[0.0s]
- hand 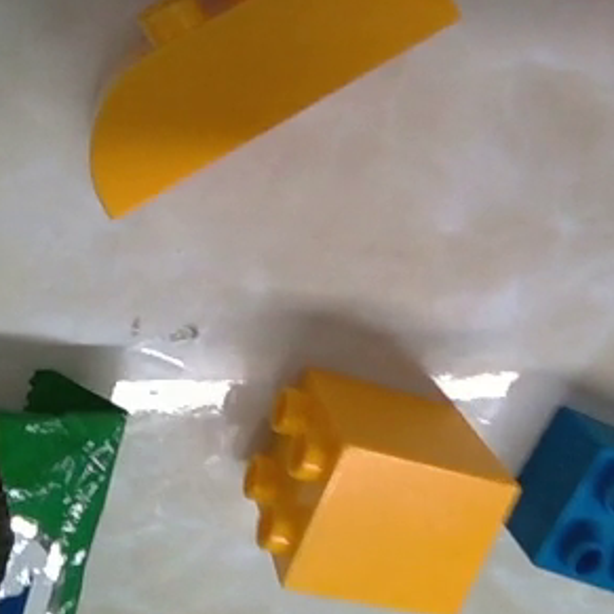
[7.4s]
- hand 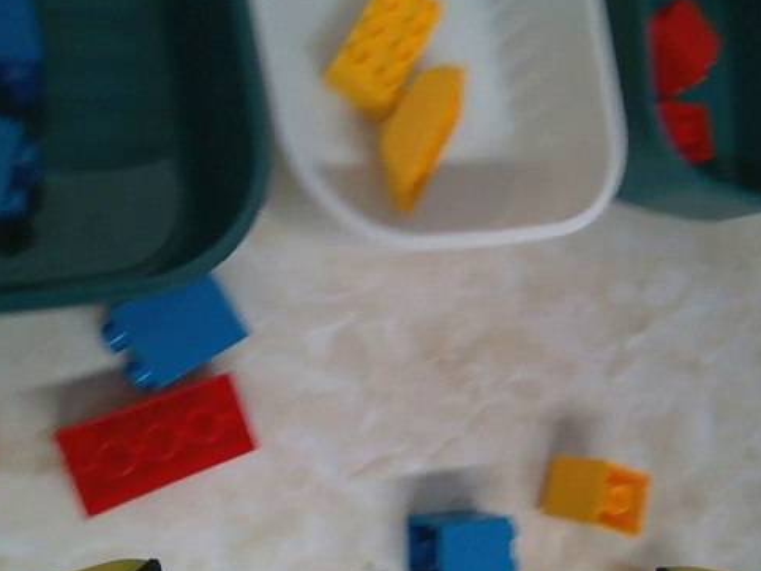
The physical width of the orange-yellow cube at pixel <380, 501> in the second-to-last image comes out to 2.0 inches.
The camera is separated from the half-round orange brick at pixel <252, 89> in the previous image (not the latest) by 5.0 inches.
